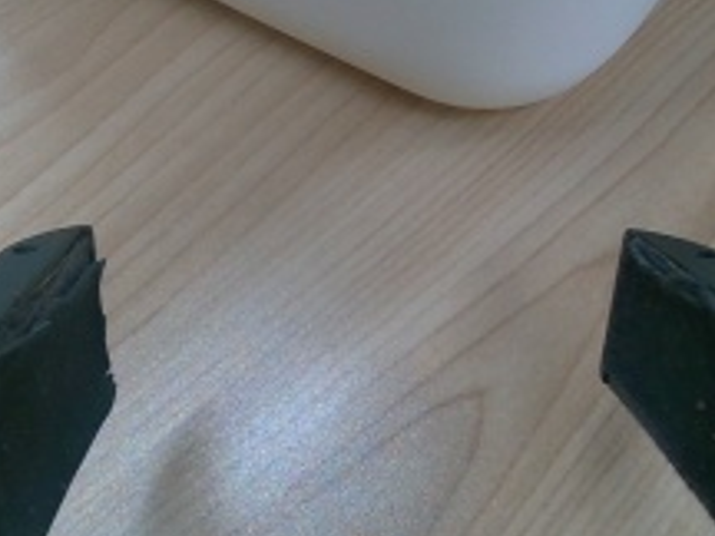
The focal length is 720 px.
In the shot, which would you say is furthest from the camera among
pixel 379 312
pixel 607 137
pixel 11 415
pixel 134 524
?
pixel 607 137

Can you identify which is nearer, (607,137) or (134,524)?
(134,524)

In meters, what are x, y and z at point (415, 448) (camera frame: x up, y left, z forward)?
(-0.032, -0.010, 0.126)

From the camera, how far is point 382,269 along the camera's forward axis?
143 mm

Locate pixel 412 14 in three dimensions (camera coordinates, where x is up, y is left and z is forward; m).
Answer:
(0.049, -0.010, 0.142)

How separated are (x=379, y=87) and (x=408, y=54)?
0.058 feet

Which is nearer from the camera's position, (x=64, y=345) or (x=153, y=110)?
(x=64, y=345)

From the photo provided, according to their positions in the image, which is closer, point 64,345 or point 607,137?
point 64,345

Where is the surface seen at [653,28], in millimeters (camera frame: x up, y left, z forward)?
(57, -70, 176)

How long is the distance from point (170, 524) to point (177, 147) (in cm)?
8.0

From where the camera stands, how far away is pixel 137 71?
168 millimetres

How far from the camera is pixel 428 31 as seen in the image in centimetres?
14.3

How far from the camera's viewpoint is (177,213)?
0.488 feet

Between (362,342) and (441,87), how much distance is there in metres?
0.057

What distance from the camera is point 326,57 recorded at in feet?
0.558

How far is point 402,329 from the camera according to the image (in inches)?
5.39

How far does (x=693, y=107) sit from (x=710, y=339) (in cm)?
9.6

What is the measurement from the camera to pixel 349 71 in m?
0.168

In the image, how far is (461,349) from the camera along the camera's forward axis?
5.32 inches

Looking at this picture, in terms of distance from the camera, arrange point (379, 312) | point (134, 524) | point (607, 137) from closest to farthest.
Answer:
1. point (134, 524)
2. point (379, 312)
3. point (607, 137)

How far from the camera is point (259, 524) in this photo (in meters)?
0.119

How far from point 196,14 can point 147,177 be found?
0.049 meters

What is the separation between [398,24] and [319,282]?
54 mm
